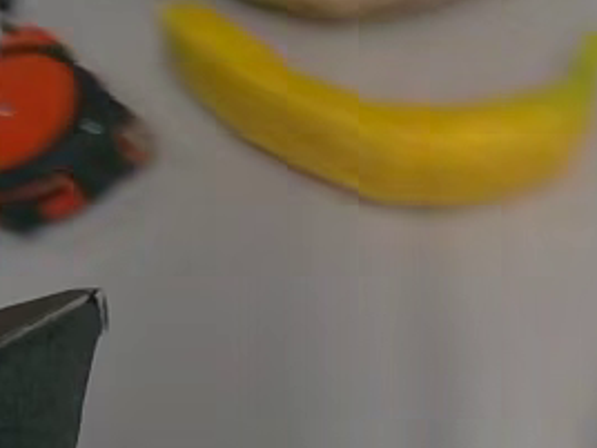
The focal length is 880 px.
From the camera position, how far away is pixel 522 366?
9.85 inches

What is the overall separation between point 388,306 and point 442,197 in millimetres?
37

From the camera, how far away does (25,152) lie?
26.6 cm

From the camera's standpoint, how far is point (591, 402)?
24.2 cm

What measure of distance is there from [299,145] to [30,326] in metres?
0.200

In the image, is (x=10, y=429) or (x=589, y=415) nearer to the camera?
(x=10, y=429)

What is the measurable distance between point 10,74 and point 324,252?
4.46 inches

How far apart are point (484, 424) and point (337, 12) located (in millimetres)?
146

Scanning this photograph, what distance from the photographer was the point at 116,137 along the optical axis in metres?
0.276

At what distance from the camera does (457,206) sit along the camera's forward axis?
0.278 metres

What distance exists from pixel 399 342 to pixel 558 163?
0.240 ft

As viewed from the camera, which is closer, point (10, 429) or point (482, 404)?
point (10, 429)

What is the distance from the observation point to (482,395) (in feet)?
0.813

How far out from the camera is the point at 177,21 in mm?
295

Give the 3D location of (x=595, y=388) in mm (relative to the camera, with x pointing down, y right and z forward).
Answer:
(47, 84, 244)

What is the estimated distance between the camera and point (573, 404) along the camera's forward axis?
0.243 meters

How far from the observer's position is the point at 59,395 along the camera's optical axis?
9.0 centimetres

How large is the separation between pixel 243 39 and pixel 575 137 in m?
0.109

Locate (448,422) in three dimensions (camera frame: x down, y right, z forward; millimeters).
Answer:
(56, 42, 246)

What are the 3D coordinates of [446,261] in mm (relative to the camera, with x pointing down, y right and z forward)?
(12, 46, 269)

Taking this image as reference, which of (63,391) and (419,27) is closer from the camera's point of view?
(63,391)
